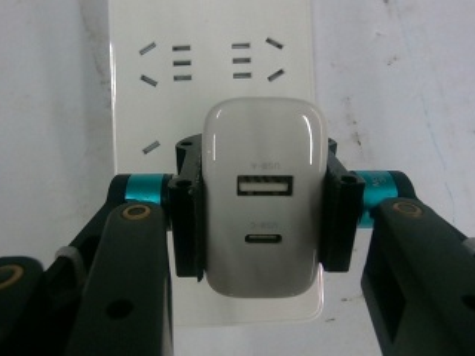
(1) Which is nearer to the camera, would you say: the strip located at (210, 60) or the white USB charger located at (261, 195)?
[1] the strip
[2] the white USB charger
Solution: 2
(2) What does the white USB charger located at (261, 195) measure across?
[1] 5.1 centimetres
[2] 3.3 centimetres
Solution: 2
